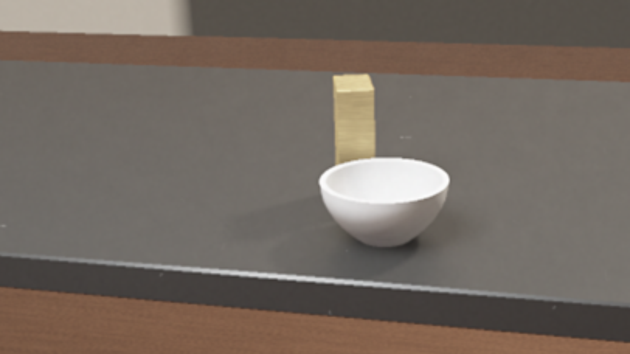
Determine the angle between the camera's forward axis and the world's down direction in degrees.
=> Roughly 70 degrees
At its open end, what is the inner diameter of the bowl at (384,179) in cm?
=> Roughly 8.9 cm
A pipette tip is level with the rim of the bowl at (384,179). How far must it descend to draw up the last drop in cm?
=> Roughly 4.4 cm
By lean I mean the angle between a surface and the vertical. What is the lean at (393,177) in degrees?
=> Roughly 17 degrees
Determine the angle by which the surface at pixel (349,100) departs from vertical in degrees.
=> Roughly 0 degrees
